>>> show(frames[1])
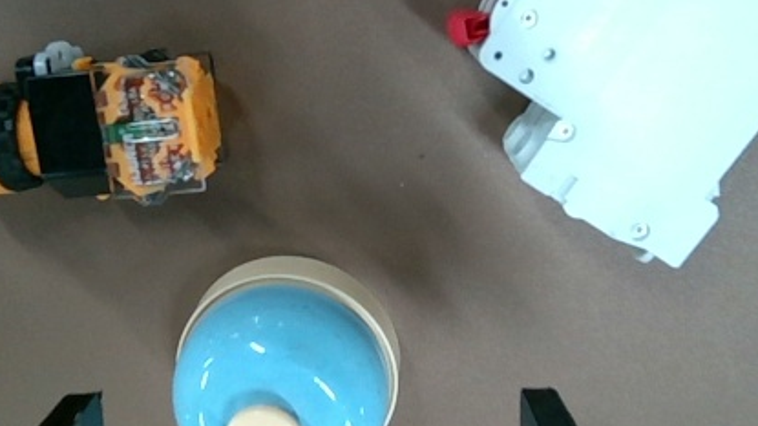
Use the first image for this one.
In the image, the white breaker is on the right.
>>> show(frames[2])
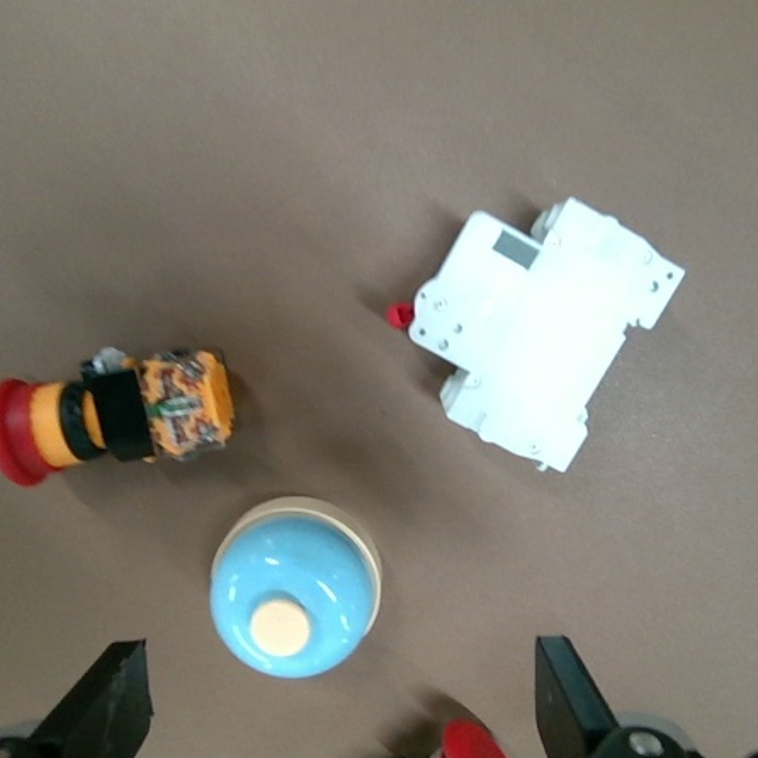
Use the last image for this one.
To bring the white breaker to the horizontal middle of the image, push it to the left.
